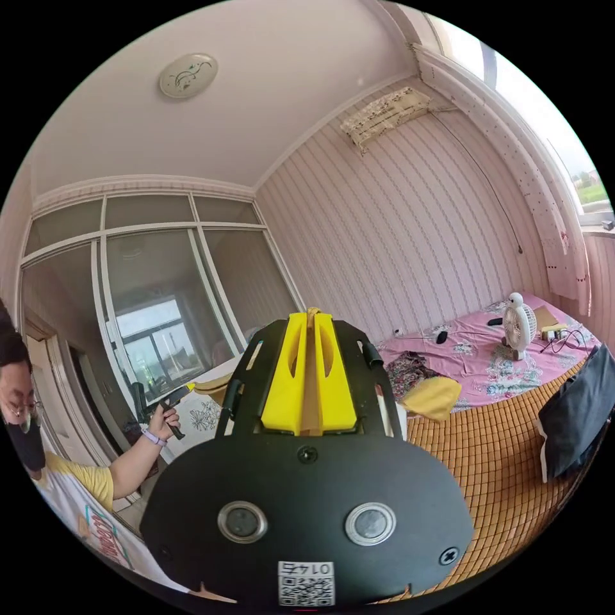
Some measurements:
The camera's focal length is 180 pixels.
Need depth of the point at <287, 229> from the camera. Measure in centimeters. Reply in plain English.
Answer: The range from the camera to the point at <287, 229> is 216.3cm.
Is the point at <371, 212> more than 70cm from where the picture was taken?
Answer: yes
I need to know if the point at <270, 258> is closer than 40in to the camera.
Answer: no
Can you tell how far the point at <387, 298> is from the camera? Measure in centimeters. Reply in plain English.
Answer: The range from the camera to the point at <387, 298> is 172.2cm.
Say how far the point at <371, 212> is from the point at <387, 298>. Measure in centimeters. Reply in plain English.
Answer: Taking depth into account, the point at <371, 212> and the point at <387, 298> are 88.7cm apart.
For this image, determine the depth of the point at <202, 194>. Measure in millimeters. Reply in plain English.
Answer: From the viewpoint of this photo, the point at <202, 194> is 1680mm away.
